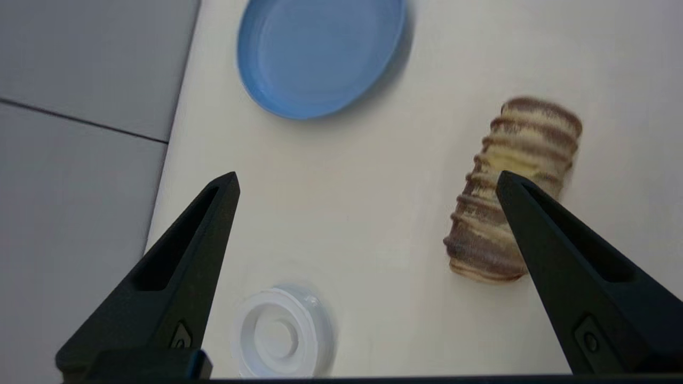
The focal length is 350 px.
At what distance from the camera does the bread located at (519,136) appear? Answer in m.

approx. 0.25 m

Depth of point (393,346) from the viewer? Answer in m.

approx. 0.32 m

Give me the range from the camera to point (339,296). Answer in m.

approx. 0.35 m

